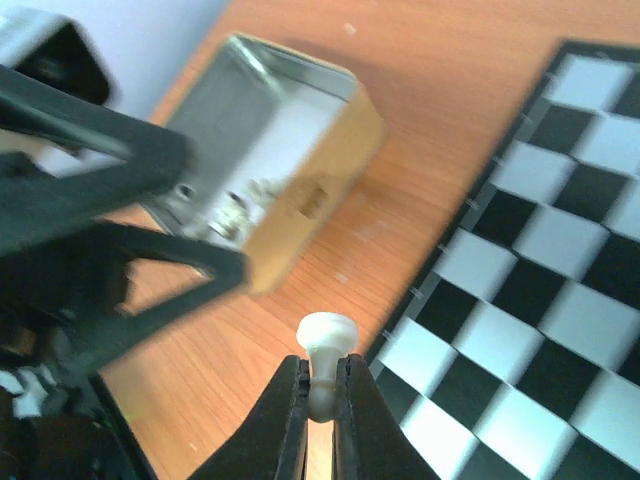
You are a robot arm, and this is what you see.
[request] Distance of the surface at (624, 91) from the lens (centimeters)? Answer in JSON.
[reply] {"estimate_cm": 22.0}
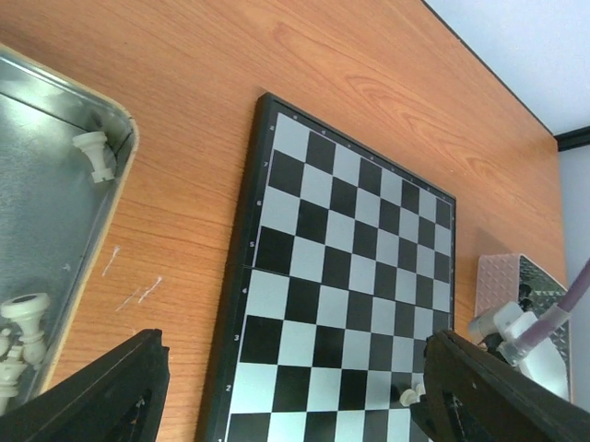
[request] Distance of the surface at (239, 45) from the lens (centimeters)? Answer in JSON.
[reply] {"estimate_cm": 29.9}
